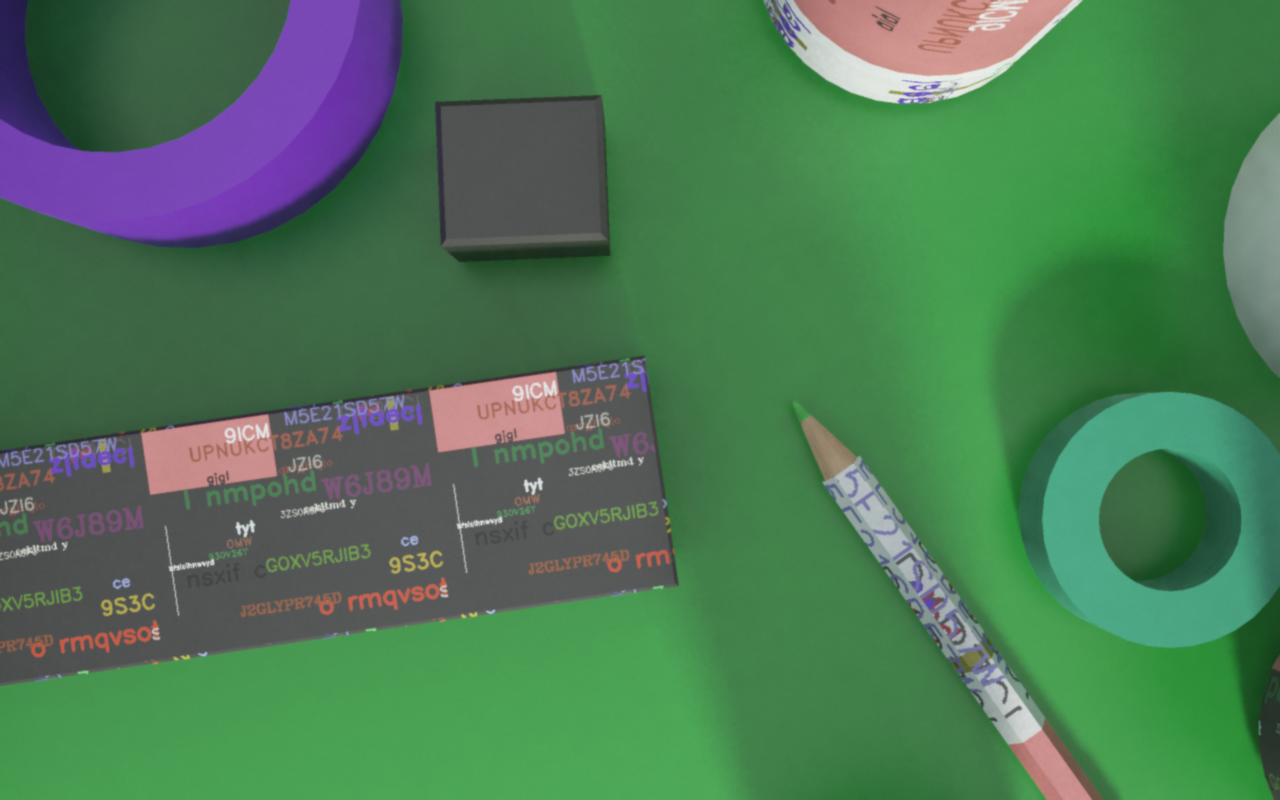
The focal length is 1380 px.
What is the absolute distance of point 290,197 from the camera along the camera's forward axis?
0.31 meters

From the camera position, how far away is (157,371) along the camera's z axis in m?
0.33

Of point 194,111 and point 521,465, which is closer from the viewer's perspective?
point 521,465

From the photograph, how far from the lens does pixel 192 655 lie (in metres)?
0.29

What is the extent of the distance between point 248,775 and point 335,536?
7.7 centimetres

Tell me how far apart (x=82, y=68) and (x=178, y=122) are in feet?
0.09

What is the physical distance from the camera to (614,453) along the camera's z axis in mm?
289

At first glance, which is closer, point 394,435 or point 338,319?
point 394,435

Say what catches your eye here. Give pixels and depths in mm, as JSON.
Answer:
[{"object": "block", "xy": [523, 178], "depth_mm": 294}]

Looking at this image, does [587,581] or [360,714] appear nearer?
[587,581]

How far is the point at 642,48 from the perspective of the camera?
0.33 metres

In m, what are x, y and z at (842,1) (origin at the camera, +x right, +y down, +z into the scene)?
(0.040, -0.078, 0.270)

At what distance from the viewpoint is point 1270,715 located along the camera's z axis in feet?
1.04

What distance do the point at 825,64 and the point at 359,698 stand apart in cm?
18.3

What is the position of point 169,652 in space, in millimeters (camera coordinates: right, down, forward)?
(-98, 53, 288)

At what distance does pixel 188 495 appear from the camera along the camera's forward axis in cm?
28.9

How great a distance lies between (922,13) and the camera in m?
0.25

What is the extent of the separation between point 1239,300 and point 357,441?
0.674 ft
